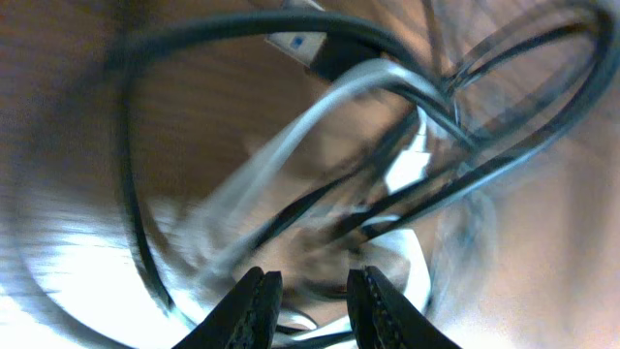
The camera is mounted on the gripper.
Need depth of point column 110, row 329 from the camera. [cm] 10.6 cm
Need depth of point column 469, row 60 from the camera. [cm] 15.9 cm
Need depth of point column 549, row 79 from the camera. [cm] 20.5 cm
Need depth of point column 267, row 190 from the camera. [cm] 12.1 cm
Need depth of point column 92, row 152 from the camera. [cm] 8.9 cm
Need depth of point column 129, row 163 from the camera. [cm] 9.4 cm
